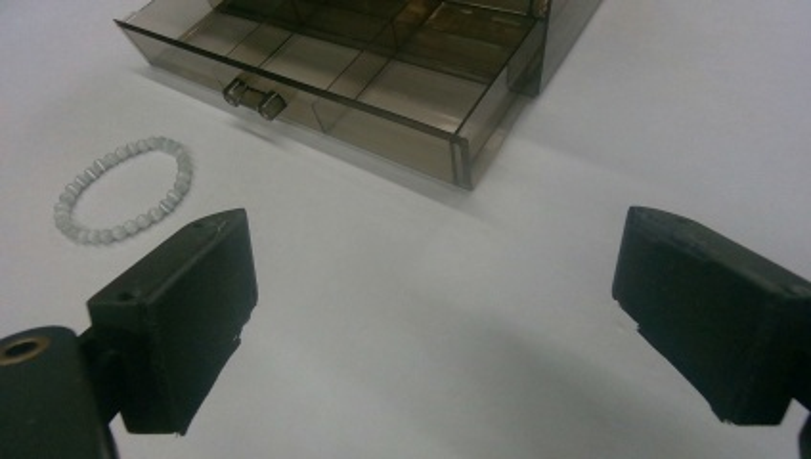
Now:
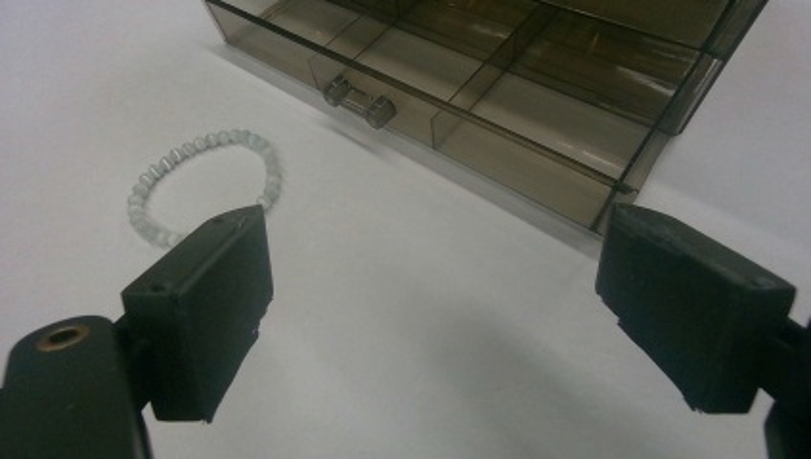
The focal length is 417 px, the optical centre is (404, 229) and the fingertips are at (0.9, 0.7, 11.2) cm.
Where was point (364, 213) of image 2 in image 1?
[261, 195]
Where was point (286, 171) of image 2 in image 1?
[196, 168]
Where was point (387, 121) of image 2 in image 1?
[278, 112]
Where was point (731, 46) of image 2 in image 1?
[545, 8]
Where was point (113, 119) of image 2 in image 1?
[46, 141]
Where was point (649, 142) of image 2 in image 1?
[487, 97]
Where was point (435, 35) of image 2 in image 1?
[332, 36]
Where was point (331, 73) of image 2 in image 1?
[230, 78]
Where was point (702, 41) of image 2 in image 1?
[527, 8]
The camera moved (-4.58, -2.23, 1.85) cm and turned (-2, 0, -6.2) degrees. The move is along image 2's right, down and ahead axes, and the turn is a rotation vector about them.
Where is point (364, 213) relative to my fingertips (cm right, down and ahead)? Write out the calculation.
Match in image 1: (261, 195)
Lens distortion: small
With the camera's turn undone = (261, 195) rotated by (2, 0, 6.2) degrees = (266, 165)
Shift in x = 266 - 364 = -98 px
Pixels from centre = 266 - 404 = -138 px
Depth = (focal length * move right - pixels from centre * move ahead) / shift = (417 * (-4.58) - (-138) * 1.85) / (-98) = (-1909.86 - (-255.3)) / (-98) = -1654.56 / (-98) = 16.9 cm
Right of the camera = (x - centre x) * depth / focal length = (364 - 404) * 16.9 / 417 = -1.6 cm
Down from the camera = (y - centre y) * depth / focal length = (213 - 229) * 16.9 / 417 = -0.6 cm
From the fingertips = (right, down, depth) - fingertips = (-1.6, -0.6, 16.9) - (0.9, 0.7, 11.2) = (-2.5, -1.3, 5.7) cm
If I closed now, would that point be between the fingertips? no
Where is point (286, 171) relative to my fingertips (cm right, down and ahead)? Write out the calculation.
Match in image 1: (196, 168)
Lens distortion: small
With the camera's turn undone = (196, 168) rotated by (2, 0, 6.2) degrees = (203, 131)
Shift in x = 203 - 286 = -83 px
Pixels from centre = 203 - 404 = -201 px
Depth = (focal length * move right - pixels from centre * move ahead) / shift = (417 * (-4.58) - (-201) * 1.85) / (-83) = (-1909.86 - (-371.85)) / (-83) = -1538.01 / (-83) = 18.5 cm
Right of the camera = (x - centre x) * depth / focal length = (286 - 404) * 18.5 / 417 = -5.2 cm
Down from the camera = (y - centre y) * depth / focal length = (171 - 229) * 18.5 / 417 = -2.6 cm
From the fingertips = (right, down, depth) - fingertips = (-5.2, -2.6, 18.5) - (0.9, 0.7, 11.2) = (-6.1, -3.3, 7.3) cm
If I closed now, would that point be between the fingertips? no
